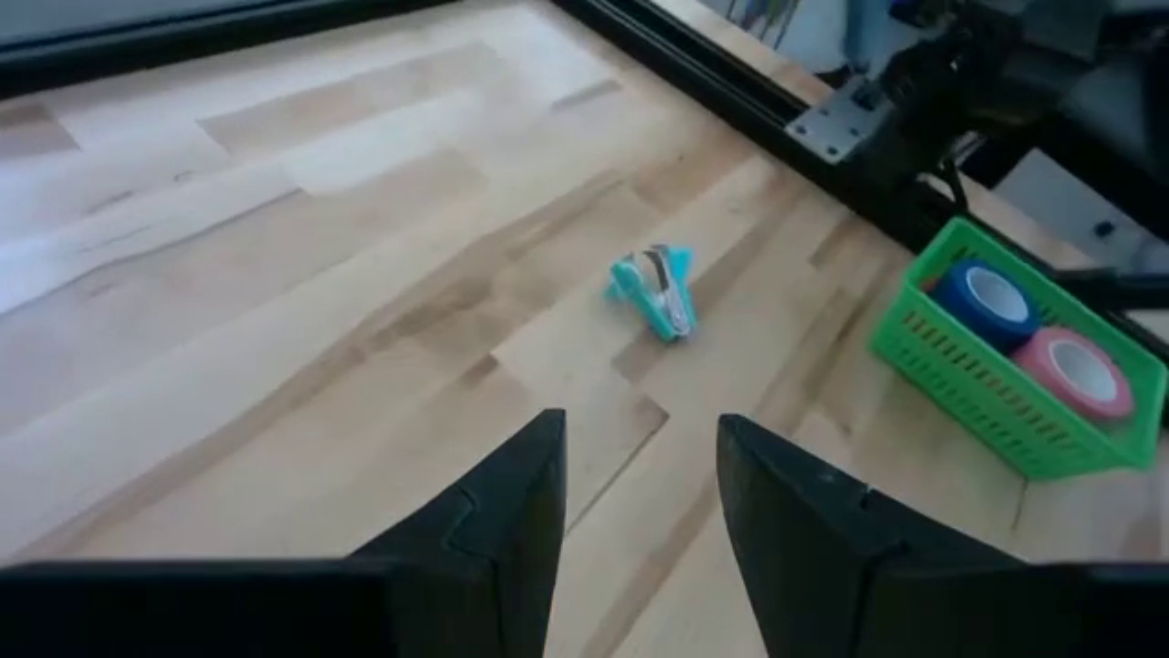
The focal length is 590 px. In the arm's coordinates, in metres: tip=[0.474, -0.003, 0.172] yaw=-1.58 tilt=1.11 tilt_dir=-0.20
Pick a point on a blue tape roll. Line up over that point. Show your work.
Blue tape roll: pixel (985, 300)
Going straight down, the gripper lands at: (469, 648)
Gap right in the image ≈ 0.290 m
Gap up in the image ≈ 0.210 m
Image right, in the arm's axes = (cos(yaw), sin(yaw)) = (cos(-1.58), sin(-1.58)) = (-0.009, -1.000)
Image up, in the arm's axes = (-sin(yaw), cos(yaw)) = (1.000, -0.009)
Move = gap right * image right + gap up * image up = 0.290 * (-0.009, -1.000) + 0.210 * (1.000, -0.009) = (0.207, -0.292) m
Goal = tip + move = (0.474, -0.003) + (0.207, -0.292) = (0.681, -0.295) m
Length of the move = sqrt(0.207^2 + (-0.292)^2) = 0.358 m
Lined up to begin with (within 0.02 m)? 0.358 >= 0.02, so no
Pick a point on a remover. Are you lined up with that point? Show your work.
Remover: pixel (656, 295)
Going straight down, the gripper lands at: (469, 648)
Gap right in the image ≈ 0.075 m
Gap up in the image ≈ 0.182 m
Image right, in the arm's axes = (cos(yaw), sin(yaw)) = (cos(-1.58), sin(-1.58)) = (-0.009, -1.000)
Image up, in the arm's axes = (-sin(yaw), cos(yaw)) = (1.000, -0.009)
Move = gap right * image right + gap up * image up = 0.075 * (-0.009, -1.000) + 0.182 * (1.000, -0.009) = (0.181, -0.077) m
Goal = tip + move = (0.474, -0.003) + (0.181, -0.077) = (0.655, -0.080) m
Length of the move = sqrt(0.181^2 + (-0.077)^2) = 0.197 m
Lined up (within 0.02 m)? 0.197 >= 0.02, so no
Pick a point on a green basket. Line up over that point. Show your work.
Green basket: pixel (989, 395)
Going straight down, the gripper lands at: (469, 648)
Gap right in the image ≈ 0.278 m
Gap up in the image ≈ 0.146 m
Image right, in the arm's axes = (cos(yaw), sin(yaw)) = (cos(-1.58), sin(-1.58)) = (-0.009, -1.000)
Image up, in the arm's axes = (-sin(yaw), cos(yaw)) = (1.000, -0.009)
Move = gap right * image right + gap up * image up = 0.278 * (-0.009, -1.000) + 0.146 * (1.000, -0.009) = (0.143, -0.279) m
Goal = tip + move = (0.474, -0.003) + (0.143, -0.279) = (0.617, -0.282) m
Length of the move = sqrt(0.143^2 + (-0.279)^2) = 0.314 m
Lined up to begin with (within 0.02 m)? 0.314 >= 0.02, so no
